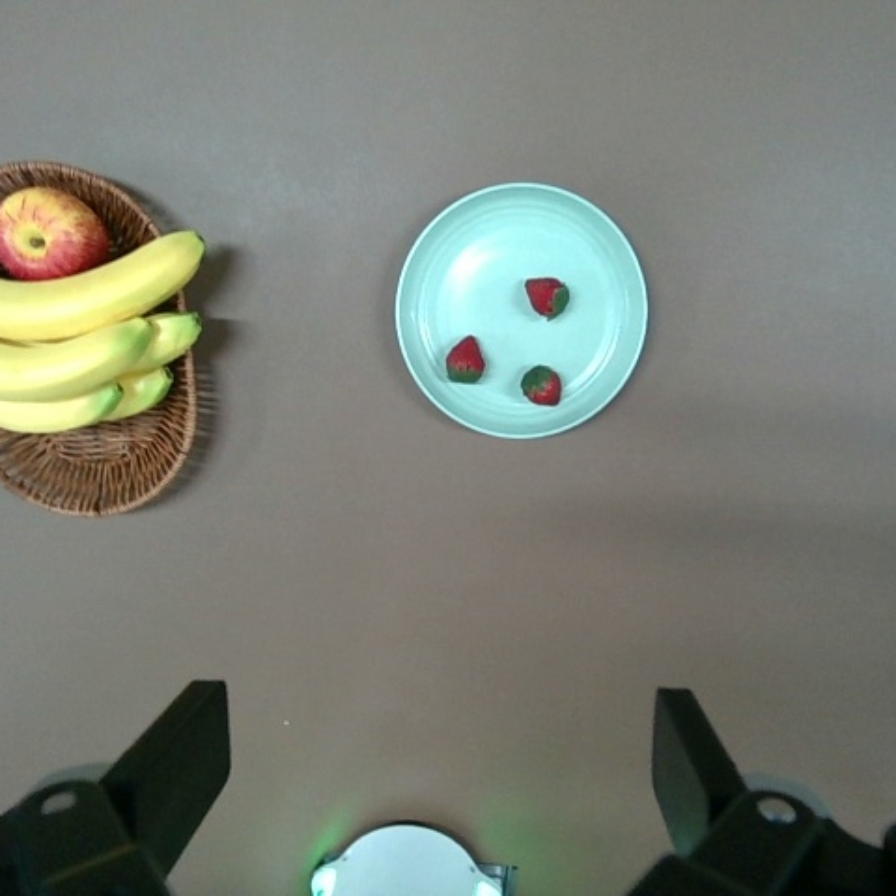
fingertips to the dark-red strawberry at x=467, y=364 under 17cm?
No.
